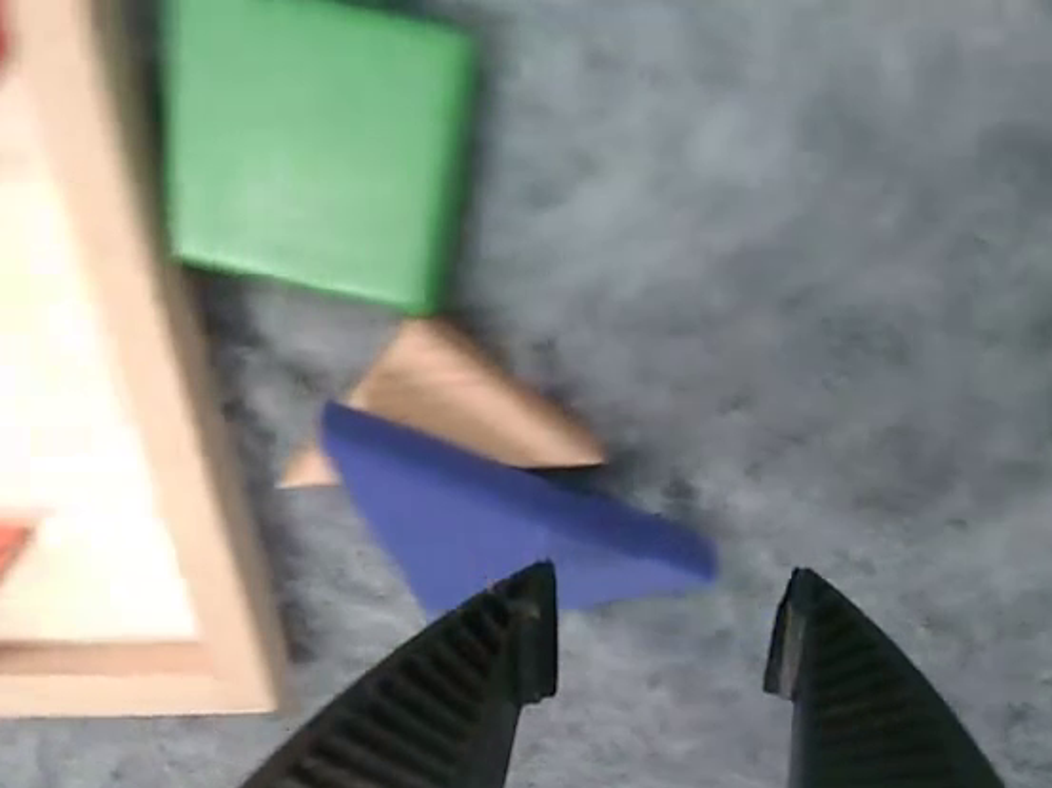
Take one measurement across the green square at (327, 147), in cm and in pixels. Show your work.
Physical size ≈ 3.6 cm
Edges: (169, 116), (463, 175)
Apparent size = √((463 - 169)² + (175 - 116)²) = 300 px
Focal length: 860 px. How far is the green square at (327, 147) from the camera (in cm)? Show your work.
Distance = focal length · physical size / apparent size = 860 · 3.6 / 300 = 10.3 cm
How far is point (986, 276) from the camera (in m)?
0.12
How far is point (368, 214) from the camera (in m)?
0.11
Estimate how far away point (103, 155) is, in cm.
10.8
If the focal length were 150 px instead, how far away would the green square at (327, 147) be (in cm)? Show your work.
Distance = focal length · physical size / apparent size = 150 · 3.6 / 300 = 1.8 cm
